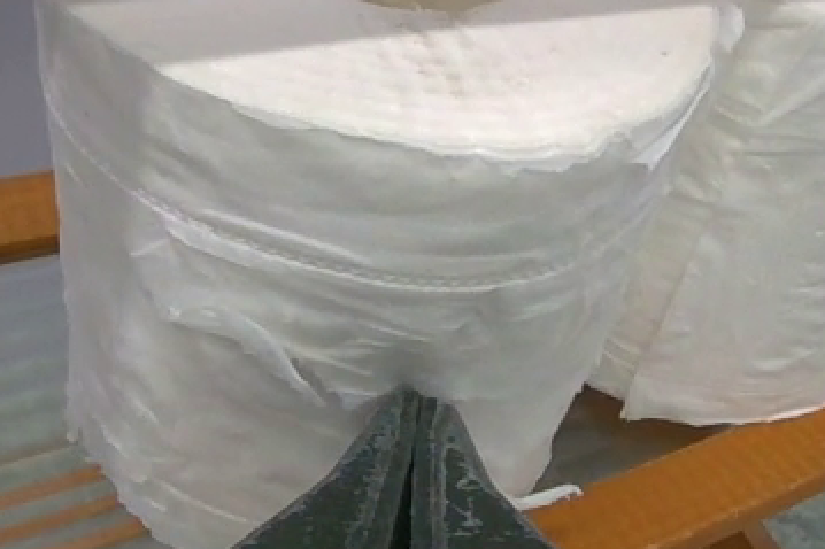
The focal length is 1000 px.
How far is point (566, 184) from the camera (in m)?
0.123
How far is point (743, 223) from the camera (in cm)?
19.4
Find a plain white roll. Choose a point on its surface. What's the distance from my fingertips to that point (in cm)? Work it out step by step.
Where the fingertips would meet: at (420, 421), depth ≈ 14.9 cm
Plain white roll: at (380, 40), depth ≈ 12.6 cm
Ahead = object depth - fingertip depth = 12.6 - 14.9 = -2.3 cm
Right of the fingertips ≈ -0.4 cm
Down from the fingertips ≈ -5.1 cm
Distance = √(ahead² + right² + down²) = √((-2.3)² + (-0.4)² + (-5.1)²) = 5.6 cm
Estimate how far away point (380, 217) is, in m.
0.119
